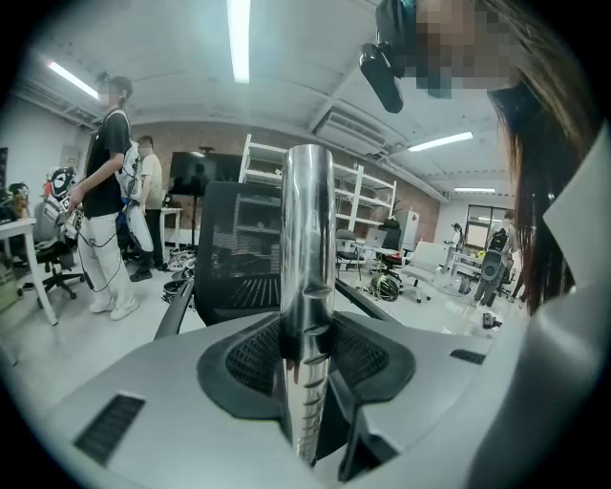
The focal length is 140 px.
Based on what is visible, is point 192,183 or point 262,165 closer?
point 192,183

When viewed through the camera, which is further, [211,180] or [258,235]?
[211,180]

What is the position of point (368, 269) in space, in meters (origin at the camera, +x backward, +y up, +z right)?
(-3.205, -0.630, 1.478)

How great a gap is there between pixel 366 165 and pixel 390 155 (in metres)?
0.691

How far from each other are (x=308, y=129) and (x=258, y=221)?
3.342 meters

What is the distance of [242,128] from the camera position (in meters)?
2.404

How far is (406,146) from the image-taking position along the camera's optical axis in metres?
2.563

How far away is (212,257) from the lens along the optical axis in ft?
1.311

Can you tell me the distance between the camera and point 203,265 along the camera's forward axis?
0.379 metres

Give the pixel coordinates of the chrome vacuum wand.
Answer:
(307, 240)

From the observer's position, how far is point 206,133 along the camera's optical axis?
218.1 centimetres

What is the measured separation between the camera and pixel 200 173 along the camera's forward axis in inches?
77.89

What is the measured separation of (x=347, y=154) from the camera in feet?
10.381

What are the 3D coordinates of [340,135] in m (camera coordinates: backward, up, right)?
(-2.555, 2.238, 0.735)

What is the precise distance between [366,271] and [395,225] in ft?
3.995

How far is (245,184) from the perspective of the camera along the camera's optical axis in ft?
1.629

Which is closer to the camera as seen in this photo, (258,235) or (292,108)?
(258,235)

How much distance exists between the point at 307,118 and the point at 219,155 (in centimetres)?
200.6
